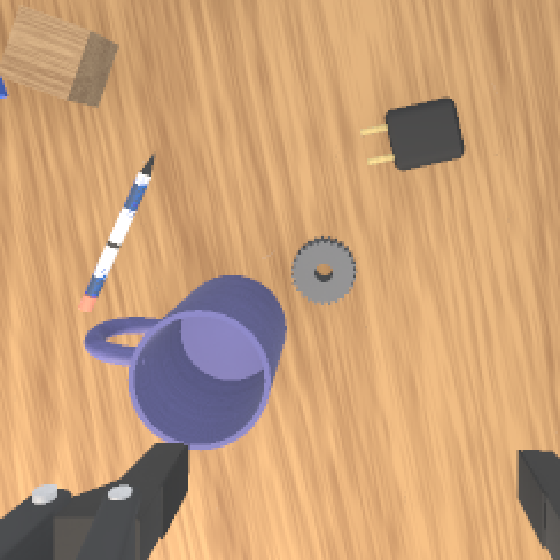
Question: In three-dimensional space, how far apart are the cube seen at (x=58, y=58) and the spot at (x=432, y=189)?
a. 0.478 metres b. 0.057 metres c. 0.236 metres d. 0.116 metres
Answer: c

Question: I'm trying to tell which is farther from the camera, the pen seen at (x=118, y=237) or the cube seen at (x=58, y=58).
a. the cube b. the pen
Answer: b

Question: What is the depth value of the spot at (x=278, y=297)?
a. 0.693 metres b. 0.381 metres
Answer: b

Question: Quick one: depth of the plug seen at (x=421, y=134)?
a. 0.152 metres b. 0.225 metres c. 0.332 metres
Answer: c

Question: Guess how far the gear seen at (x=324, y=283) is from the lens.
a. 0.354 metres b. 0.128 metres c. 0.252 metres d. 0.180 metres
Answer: a

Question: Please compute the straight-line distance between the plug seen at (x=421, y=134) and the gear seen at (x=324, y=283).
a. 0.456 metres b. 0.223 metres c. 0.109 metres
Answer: c

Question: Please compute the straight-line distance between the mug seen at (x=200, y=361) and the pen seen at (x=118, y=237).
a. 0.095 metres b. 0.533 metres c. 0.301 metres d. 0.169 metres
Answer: a

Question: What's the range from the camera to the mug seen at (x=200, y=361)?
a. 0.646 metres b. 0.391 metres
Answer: b

